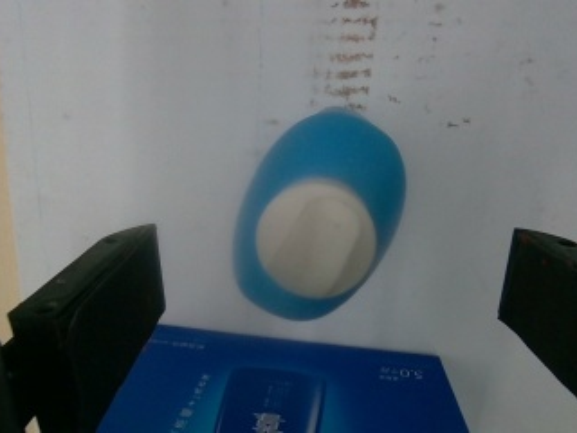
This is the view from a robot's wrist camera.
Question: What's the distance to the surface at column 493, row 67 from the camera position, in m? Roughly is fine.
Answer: 0.26

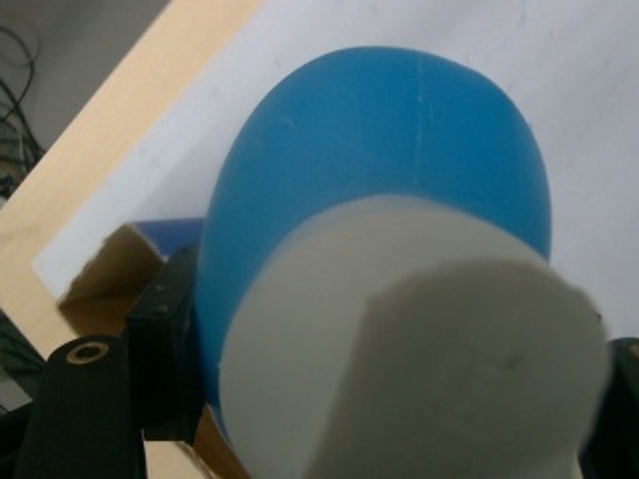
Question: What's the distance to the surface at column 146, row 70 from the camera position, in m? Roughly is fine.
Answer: 0.45

